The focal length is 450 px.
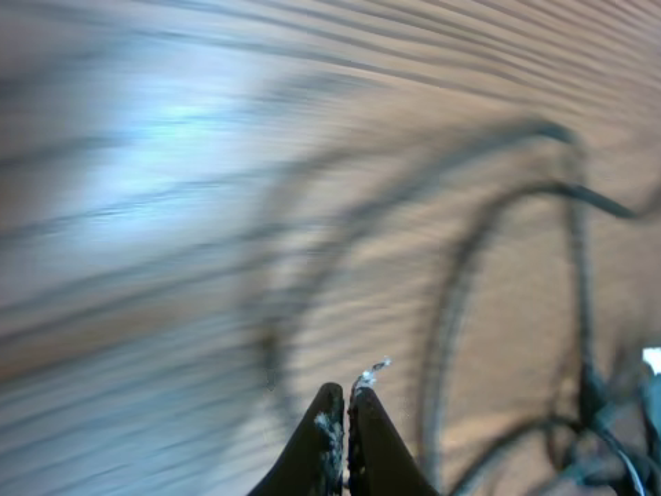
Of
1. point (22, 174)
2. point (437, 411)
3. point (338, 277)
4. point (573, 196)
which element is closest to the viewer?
point (22, 174)

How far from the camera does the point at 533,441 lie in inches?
8.17

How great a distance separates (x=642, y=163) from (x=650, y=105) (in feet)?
0.092

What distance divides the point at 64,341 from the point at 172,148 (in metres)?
0.047

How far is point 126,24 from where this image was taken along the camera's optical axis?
91 mm

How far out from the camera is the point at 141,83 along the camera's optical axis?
9.4cm

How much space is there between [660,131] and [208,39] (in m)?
0.232

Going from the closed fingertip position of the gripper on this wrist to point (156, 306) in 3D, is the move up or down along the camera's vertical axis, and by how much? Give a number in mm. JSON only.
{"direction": "up", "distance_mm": 21}

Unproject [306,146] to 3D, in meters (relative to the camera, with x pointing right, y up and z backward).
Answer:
(-0.006, 0.026, -0.117)

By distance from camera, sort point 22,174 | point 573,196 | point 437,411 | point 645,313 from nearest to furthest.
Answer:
point 22,174
point 437,411
point 573,196
point 645,313

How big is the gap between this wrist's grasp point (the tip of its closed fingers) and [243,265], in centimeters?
4.3

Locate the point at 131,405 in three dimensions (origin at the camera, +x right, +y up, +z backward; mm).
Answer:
(-46, -37, -106)

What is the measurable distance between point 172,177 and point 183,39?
29mm

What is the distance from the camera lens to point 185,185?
0.337 ft

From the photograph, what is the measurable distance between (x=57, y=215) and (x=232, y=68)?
49mm

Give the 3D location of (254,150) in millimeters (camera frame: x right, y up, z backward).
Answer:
(-18, 24, -110)

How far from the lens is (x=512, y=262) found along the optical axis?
0.173 metres

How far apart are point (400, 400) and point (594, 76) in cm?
15.4

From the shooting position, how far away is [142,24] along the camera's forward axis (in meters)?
0.092

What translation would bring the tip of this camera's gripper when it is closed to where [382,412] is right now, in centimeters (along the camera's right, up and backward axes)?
(0.5, 0.5, 1.7)

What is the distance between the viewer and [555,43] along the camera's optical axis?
164 mm

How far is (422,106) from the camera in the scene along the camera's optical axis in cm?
13.5

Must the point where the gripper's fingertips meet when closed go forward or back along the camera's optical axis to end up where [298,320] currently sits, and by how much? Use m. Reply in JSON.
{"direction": "forward", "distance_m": 0.030}

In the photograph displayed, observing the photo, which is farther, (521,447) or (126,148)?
(521,447)

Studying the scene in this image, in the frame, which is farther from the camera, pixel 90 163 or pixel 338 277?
pixel 338 277

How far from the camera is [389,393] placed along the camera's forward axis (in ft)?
0.492

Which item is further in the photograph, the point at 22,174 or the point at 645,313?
the point at 645,313
